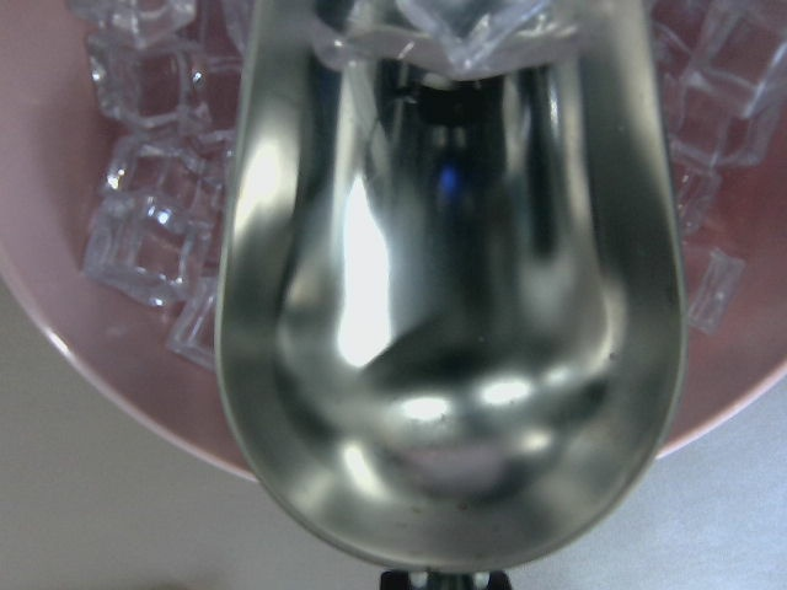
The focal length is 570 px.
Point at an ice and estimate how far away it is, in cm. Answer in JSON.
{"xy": [189, 338], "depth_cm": 16.7}
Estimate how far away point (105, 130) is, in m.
0.153
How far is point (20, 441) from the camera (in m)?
0.295
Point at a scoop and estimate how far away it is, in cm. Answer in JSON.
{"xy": [451, 338], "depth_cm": 13.8}
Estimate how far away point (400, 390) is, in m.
0.136
